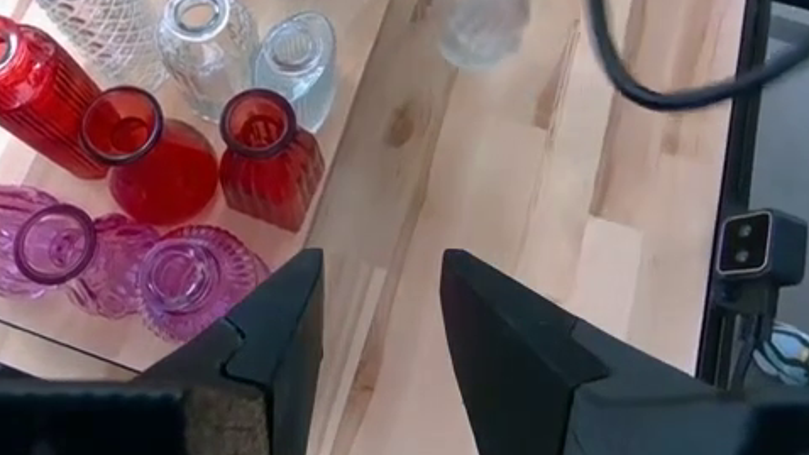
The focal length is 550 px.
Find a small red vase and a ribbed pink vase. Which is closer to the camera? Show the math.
Small red vase: pixel (158, 154), depth ≈ 30.4 cm
Ribbed pink vase: pixel (198, 273), depth ≈ 23.8 cm
Compare the depths: 23.8 < 30.4
Answer: ribbed pink vase
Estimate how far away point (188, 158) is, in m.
0.328
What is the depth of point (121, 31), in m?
0.324
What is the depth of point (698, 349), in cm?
38.9
